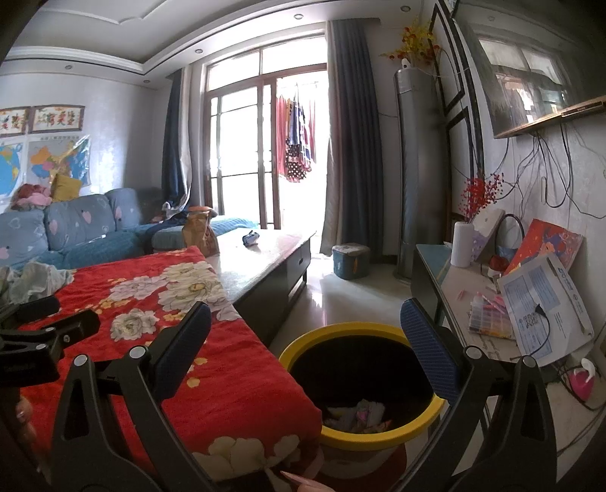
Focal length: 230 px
Prompt: Quick one: the spot at pixel (464, 129) nearer the lens than the spot at pixel (297, 232)? Answer in JSON.
Response: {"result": true}

Prompt: Length of the straight line joining the spot at pixel (262, 246) and the spot at pixel (309, 248)? Answer in feet. Answer in JSON.
Response: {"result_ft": 1.5}

Prompt: How much farther from the camera is the spot at pixel (155, 179) than the spot at pixel (309, 248)? Answer in feet. Answer in JSON.
Response: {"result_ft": 3.8}

Prompt: i need the depth for the spot at pixel (343, 332)
Answer in feet. Answer in JSON.
Response: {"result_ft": 1.4}

Prompt: Can you tell how far the spot at pixel (262, 246) is from the camera? Answer in feet. Answer in JSON.
Response: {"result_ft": 4.7}

